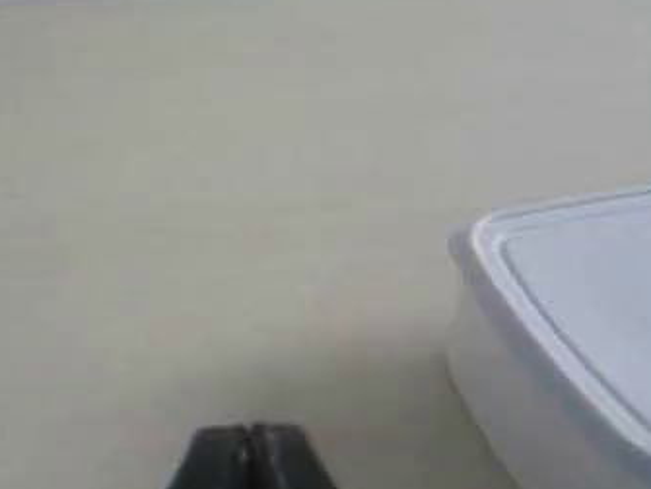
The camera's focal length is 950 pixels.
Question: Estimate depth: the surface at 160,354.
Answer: Estimated at 14.7 in.

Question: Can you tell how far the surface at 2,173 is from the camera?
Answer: 18.3 in from the camera.

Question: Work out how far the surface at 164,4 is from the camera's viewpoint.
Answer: The surface at 164,4 sits about 25.4 in away.

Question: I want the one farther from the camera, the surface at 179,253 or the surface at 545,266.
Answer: That's the surface at 179,253.

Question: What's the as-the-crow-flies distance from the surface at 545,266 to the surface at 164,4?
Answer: Somewhere around 15.6 in.

